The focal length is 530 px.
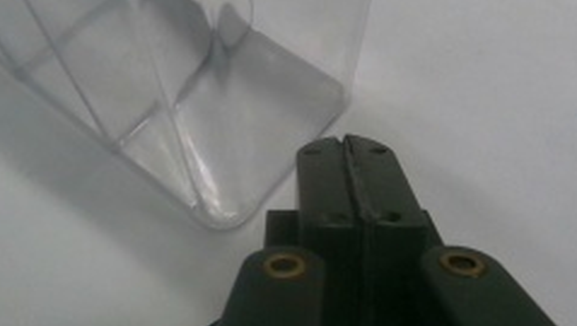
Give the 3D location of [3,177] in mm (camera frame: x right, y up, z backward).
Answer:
(-77, -4, -142)

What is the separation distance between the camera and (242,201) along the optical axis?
0.134 metres

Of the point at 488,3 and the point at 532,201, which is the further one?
the point at 488,3

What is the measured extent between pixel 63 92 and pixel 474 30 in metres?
0.129

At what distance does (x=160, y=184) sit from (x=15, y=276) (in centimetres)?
4.1

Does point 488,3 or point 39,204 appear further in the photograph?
point 488,3

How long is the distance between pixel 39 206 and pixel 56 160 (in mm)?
14

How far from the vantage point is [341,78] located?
14.1cm

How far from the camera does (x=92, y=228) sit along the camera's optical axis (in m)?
0.135

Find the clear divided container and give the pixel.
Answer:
(146, 18)

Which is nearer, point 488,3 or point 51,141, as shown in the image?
point 51,141

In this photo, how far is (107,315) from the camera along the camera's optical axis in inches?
4.92

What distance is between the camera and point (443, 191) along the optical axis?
0.466 ft

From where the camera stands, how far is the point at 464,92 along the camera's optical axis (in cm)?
15.8

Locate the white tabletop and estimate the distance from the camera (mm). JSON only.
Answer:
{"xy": [566, 80], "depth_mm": 161}

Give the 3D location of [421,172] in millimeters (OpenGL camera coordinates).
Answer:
(37, -3, -145)

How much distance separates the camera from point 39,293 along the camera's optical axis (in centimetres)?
12.7

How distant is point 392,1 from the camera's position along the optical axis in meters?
0.175
